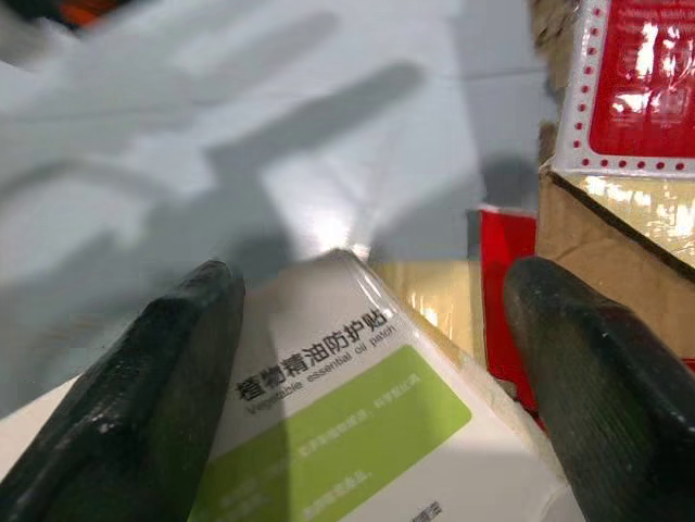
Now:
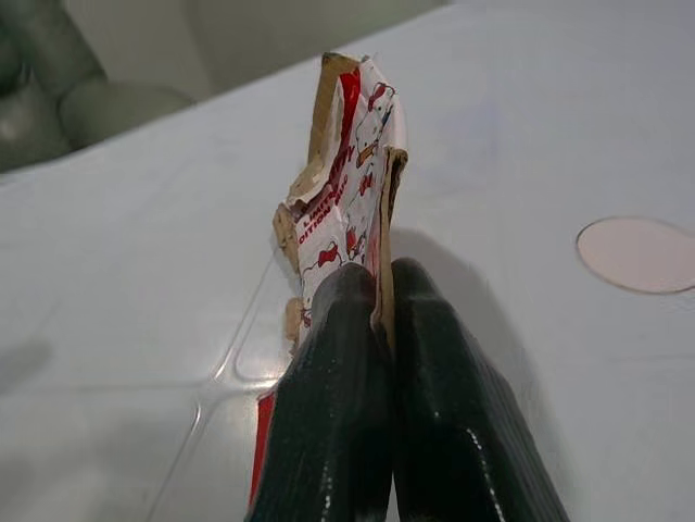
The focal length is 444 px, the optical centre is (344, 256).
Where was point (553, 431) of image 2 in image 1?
out of view
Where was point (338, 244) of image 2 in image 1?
out of view
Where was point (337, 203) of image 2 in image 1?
out of view
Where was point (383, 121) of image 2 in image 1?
out of view
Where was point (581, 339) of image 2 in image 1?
out of view
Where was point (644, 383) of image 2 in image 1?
out of view
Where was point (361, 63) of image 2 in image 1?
out of view
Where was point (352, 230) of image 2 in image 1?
out of view
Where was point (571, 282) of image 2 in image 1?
out of view
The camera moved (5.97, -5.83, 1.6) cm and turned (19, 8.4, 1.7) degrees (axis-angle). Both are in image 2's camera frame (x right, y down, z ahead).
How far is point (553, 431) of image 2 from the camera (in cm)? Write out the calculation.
In image 1: out of view, so can't triangulate
Estimated depth ≈ 12.3 cm
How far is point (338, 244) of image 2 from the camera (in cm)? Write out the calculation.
In image 1: out of view, so can't triangulate
Estimated depth ≈ 16.5 cm
